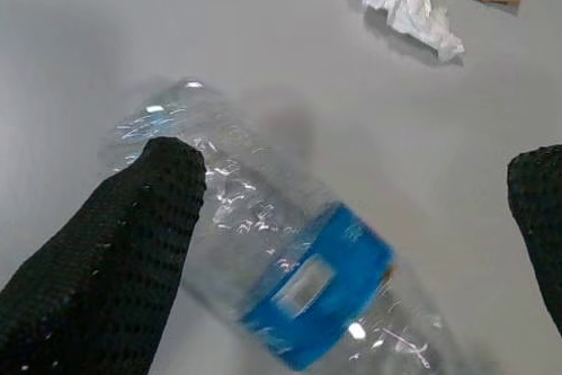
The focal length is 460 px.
The blue label appears at a camera distance of 5.5 inches.
The bottle appears at a camera distance of 6.0 inches.
From the image, the width of the blue label is estimated at 0.9 inches.
Lengthwise, the blue label comes in at around 1.9 inches.
